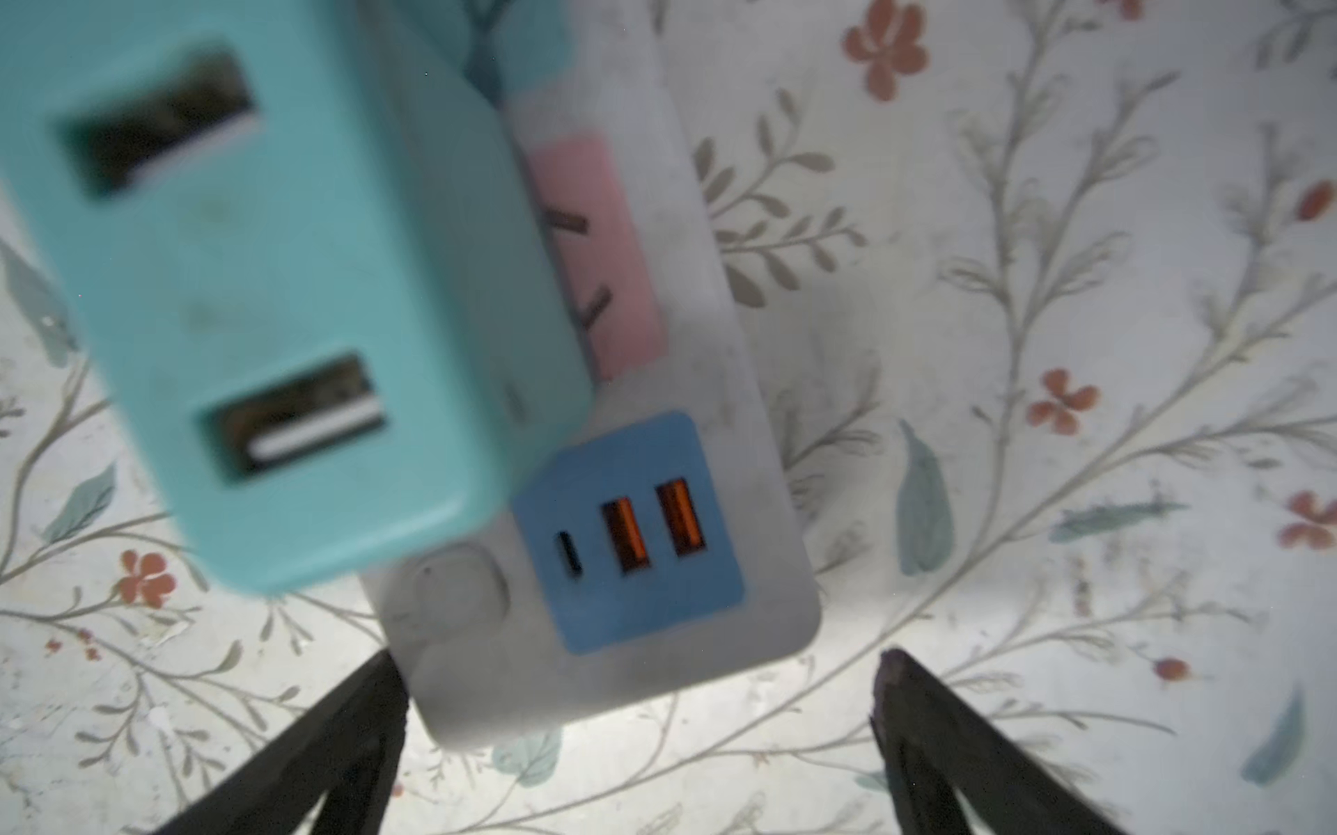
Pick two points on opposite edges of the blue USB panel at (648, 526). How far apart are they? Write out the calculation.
Physical size ~ 3.1 cm
Opposite edges: (534, 565), (717, 504)
Apparent size = sqrt((717 - 534)**2 + (565 - 504)**2) = 193 px
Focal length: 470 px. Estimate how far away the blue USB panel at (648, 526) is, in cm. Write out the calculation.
Depth = focal length * physical size / apparent size = 470 * 3.1 / 193 = 7.5 cm
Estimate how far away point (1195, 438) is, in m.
0.102
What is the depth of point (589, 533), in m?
0.075
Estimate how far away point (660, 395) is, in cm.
7.3
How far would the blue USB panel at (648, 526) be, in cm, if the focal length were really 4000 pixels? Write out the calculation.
Depth = focal length * physical size / apparent size = 4000 * 3.1 / 193 = 64.2 cm
